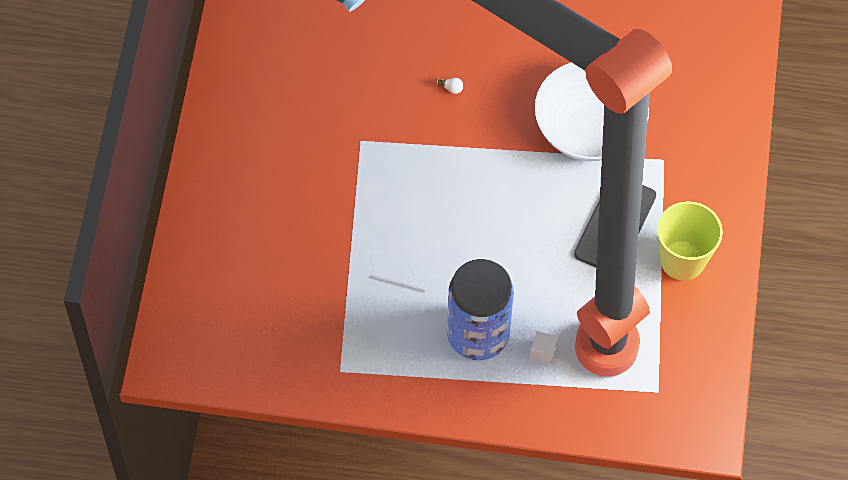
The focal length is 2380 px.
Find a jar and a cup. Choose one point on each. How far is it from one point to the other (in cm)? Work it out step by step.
Jar: at (479, 309), depth ≈ 311.3 cm
Cup: at (687, 239), depth ≈ 332.1 cm
Gap in the image plane ≈ 30.9 cm
Depth gap = 332.1 - 311.3 = 20.8 cm
Distance = √(gap in the image plane² + depth gap²) = √(30.9² + 20.8²) = 37.2 cm
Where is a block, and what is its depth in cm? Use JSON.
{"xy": [543, 347], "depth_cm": 322.3}
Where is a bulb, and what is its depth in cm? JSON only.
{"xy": [451, 85], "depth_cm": 341.7}
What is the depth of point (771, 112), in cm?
342.6
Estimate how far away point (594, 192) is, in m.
3.36
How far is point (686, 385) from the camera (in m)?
3.23
